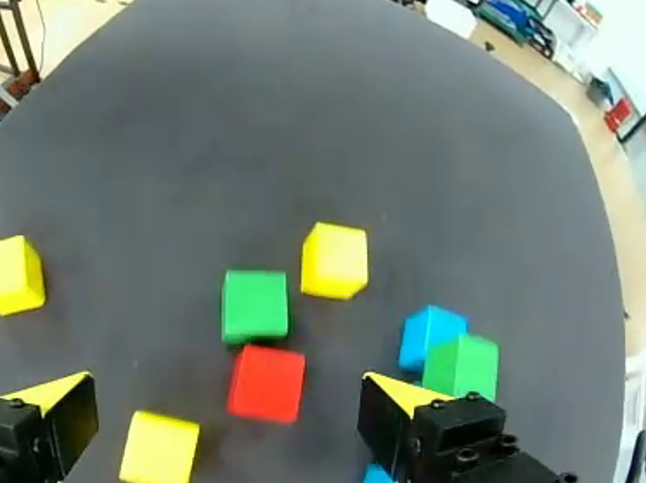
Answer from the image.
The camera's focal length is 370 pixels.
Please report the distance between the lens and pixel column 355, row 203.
10.0 inches.

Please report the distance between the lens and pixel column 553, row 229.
12.8 inches.

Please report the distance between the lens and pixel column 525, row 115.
16.6 inches.

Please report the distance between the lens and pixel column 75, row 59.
9.6 inches.

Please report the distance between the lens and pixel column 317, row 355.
7.8 inches.

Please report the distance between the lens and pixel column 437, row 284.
9.6 inches.

